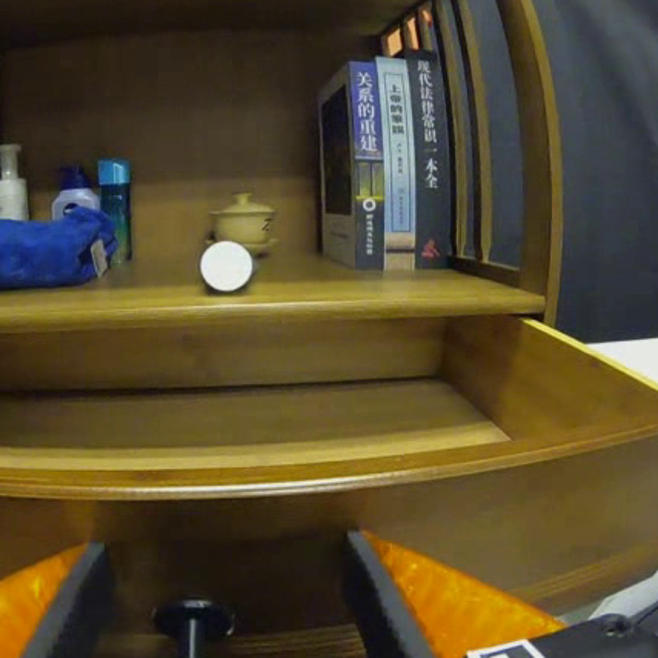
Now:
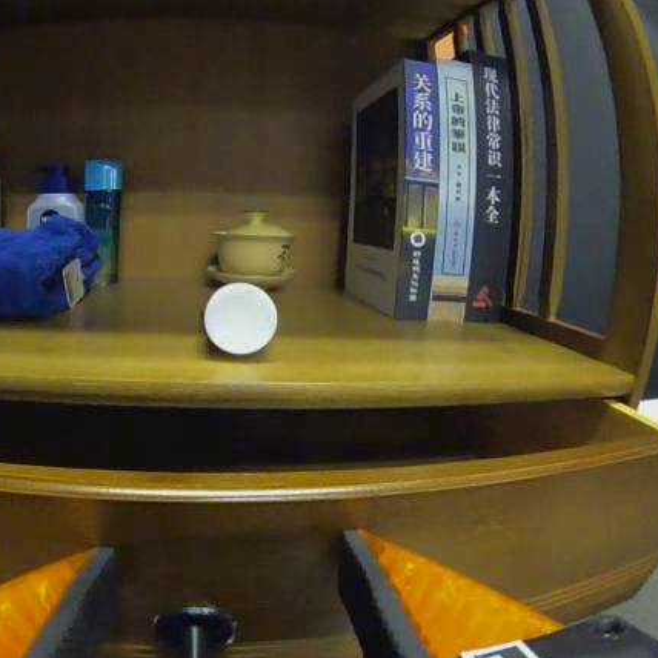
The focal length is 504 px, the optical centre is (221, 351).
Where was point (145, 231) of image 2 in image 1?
[152, 215]
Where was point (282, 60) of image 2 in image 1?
[255, 64]
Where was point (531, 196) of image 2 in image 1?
[463, 163]
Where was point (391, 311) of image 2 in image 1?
[353, 264]
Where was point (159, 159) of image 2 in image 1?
[158, 154]
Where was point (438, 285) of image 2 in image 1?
[390, 240]
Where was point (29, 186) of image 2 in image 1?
[52, 185]
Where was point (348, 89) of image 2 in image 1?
[313, 86]
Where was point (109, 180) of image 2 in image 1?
[119, 175]
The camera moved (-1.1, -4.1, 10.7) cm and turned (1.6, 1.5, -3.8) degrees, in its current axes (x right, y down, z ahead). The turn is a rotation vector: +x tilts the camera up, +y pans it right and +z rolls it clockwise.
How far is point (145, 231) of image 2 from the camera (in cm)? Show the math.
Match in image 1: (152, 215)
Lens distortion: too large to triangulate
Depth ~ 56.7 cm
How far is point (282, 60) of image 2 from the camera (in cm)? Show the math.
Match in image 1: (255, 64)
Lens distortion: too large to triangulate
Depth ~ 51.2 cm
